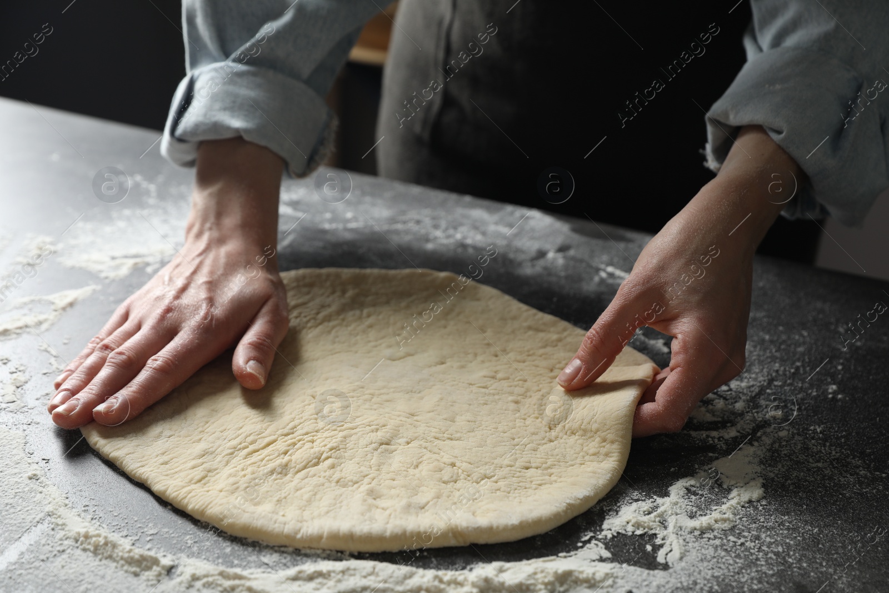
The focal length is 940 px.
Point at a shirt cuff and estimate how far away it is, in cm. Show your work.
Position in the image: (248, 115)
Opposite edges: (171, 106), (335, 126)
Size in the image = √((335 - 171)² + (126 - 106)²) = 165 px
Real size ≈ 11.2 cm
Depth = focal length × real size / size in the image = 940 × 11.2 / 165 = 63.8 cm
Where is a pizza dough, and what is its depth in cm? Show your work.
Position in the image: (389, 419)
Opposite edges: (96, 446), (638, 397)
Size in the image = √((638 - 96)² + (446 - 397)²) = 544 px
Real size ≈ 29.8 cm
Depth = focal length × real size / size in the image = 940 × 29.8 / 544 = 51.5 cm
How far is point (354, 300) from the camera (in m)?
0.63
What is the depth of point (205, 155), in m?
0.64
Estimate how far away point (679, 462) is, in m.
0.51
